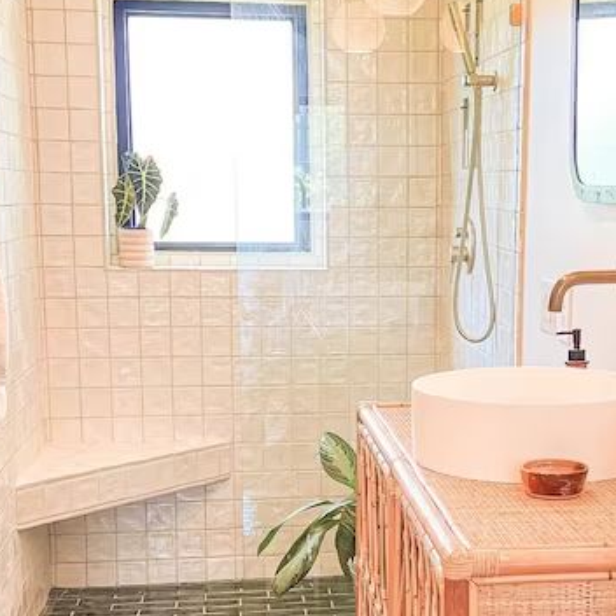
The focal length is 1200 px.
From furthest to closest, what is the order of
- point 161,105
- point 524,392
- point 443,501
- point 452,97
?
point 161,105 → point 452,97 → point 524,392 → point 443,501

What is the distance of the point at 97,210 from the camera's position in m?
4.29

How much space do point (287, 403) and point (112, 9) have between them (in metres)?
1.54

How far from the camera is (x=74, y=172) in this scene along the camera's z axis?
168 inches

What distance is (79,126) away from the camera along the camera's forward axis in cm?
426

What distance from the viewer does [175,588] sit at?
4294mm

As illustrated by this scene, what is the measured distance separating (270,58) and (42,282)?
114cm

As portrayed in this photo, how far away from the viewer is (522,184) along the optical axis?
313 cm

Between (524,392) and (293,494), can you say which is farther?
(293,494)

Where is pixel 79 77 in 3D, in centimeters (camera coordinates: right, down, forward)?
(-78, -78, 425)

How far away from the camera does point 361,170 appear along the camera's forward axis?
12.6ft

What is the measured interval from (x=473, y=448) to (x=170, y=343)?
2.56 metres

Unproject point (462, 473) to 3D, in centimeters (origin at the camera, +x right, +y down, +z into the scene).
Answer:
(25, 26, 189)

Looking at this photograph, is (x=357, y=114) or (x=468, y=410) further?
(x=357, y=114)

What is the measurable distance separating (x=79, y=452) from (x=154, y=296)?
0.60 meters

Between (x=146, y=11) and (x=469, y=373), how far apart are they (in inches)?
103

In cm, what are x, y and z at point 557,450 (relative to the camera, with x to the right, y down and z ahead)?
(39, 22, 184)

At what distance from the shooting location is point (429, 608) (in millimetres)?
1678

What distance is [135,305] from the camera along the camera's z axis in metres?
4.31

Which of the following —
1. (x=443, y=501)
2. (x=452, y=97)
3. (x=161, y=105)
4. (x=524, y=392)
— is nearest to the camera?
(x=443, y=501)

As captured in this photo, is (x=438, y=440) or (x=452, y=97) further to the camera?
(x=452, y=97)

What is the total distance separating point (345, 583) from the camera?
426 cm

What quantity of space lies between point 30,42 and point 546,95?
2021mm
